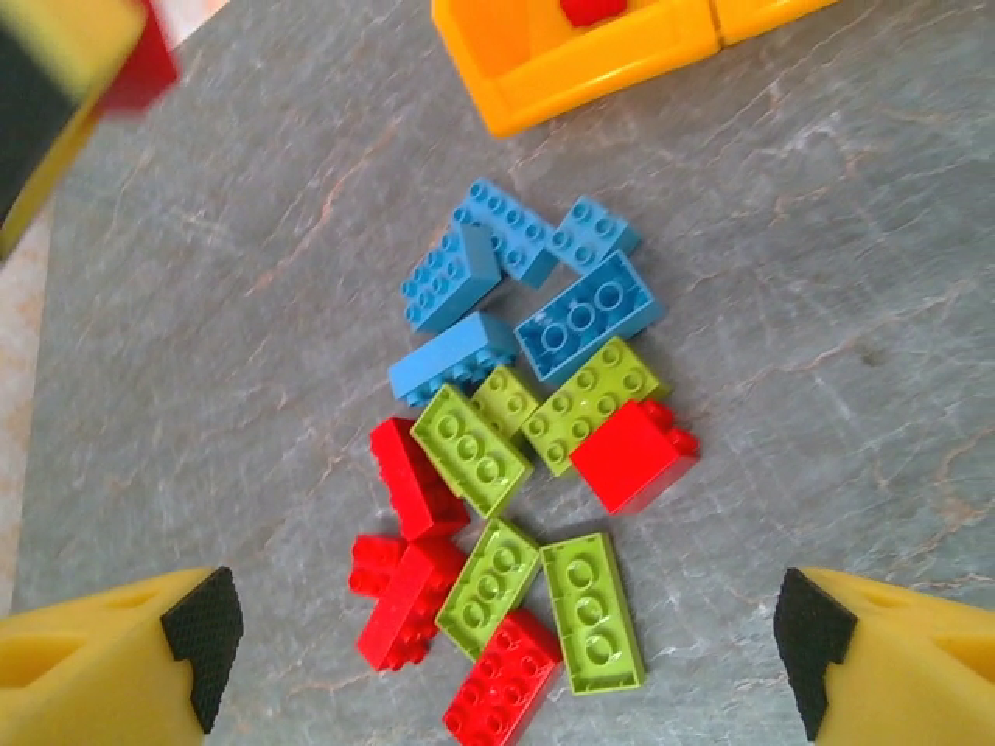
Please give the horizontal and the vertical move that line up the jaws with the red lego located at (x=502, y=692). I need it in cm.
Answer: That's 0.1 cm left and 17.6 cm down.
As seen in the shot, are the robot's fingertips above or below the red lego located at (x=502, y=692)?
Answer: The robot's fingertips appear above the red lego located at (x=502, y=692) in the shot.
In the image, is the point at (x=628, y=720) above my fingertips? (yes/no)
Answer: No.
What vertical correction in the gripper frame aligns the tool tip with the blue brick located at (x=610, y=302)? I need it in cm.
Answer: You'd move 2.5 cm down.
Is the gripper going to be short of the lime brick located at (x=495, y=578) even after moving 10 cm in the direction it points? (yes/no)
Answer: yes
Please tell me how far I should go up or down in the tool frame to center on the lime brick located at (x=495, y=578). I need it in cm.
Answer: Go 14.8 cm down.
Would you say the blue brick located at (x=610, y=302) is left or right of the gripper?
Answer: I'd say right.
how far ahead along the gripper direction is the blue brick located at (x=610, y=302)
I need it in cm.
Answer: That'd be 20.2 cm.
